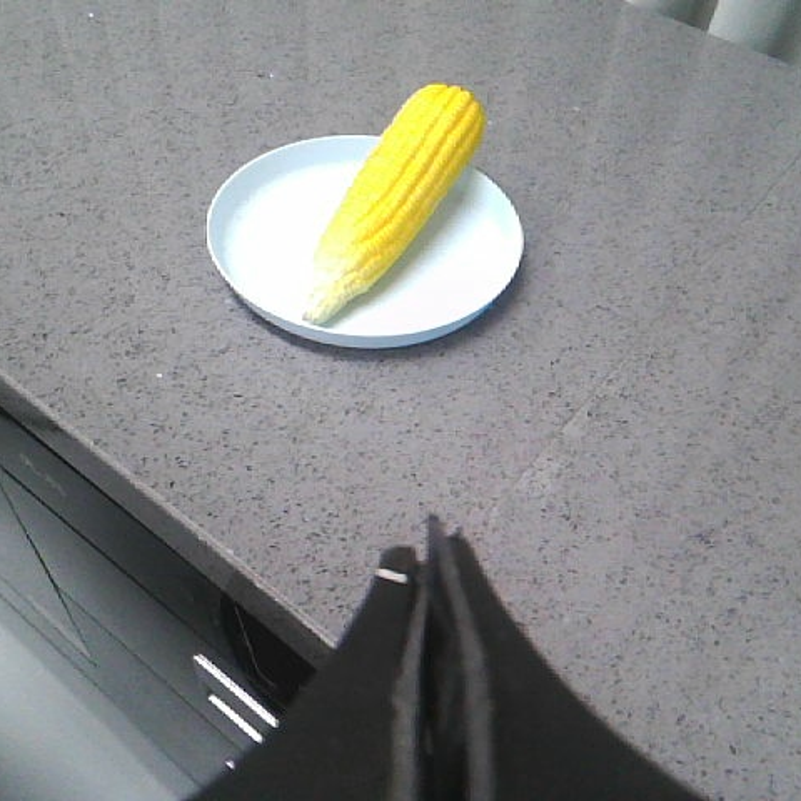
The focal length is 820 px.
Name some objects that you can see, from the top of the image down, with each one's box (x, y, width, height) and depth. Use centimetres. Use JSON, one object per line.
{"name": "yellow corn cob", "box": [304, 83, 182, 241], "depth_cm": 47.3}
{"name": "white plate", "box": [207, 135, 317, 214], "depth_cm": 49.9}

